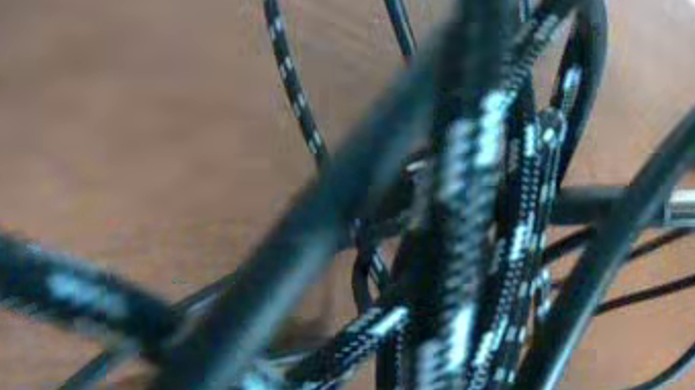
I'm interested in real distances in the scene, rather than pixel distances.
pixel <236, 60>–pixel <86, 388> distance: 13 cm
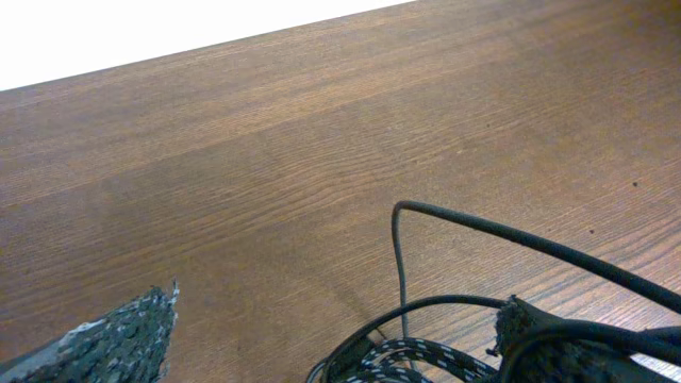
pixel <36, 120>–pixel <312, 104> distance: 27 cm
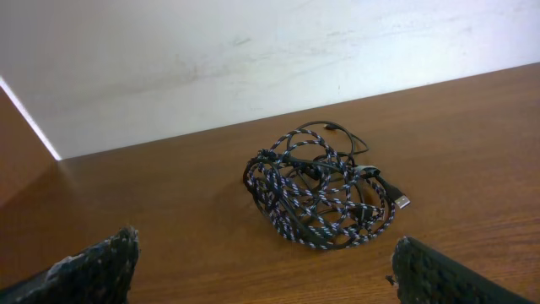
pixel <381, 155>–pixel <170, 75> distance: 44 cm
